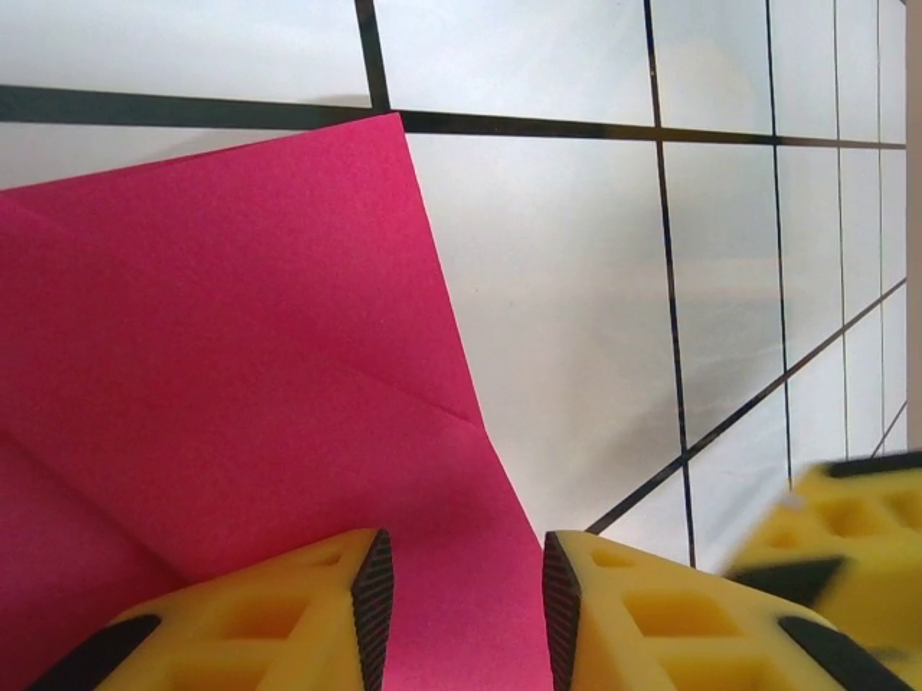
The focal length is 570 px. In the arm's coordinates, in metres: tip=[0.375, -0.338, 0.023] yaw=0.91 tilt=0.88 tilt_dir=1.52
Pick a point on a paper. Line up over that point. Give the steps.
Paper: pixel (235, 377)
Where the gripper would land: (425, 540)
Gap right in the picture ≈ -0.033 m
Gap up in the picture ≈ 0.030 m
Picture right, in the arm's axes = (cos(yaw), sin(yaw)) = (cos(0.91), sin(0.91)) = (0.614, 0.790)
Picture up, in the arm's axes = (-sin(yaw), cos(yaw)) = (-0.790, 0.614)
Move = gap right * picture right + gap up * picture up = -0.033 * (0.614, 0.790) + 0.030 * (-0.790, 0.614) = (-0.044, -0.008) m
Goal = tip + move = (0.375, -0.338) + (-0.044, -0.008) = (0.331, -0.346) m
Length of the move = sqrt((-0.044)^2 + (-0.008)^2) = 0.045 m
Already lined up (within 0.02 m)? 0.045 >= 0.02, so no
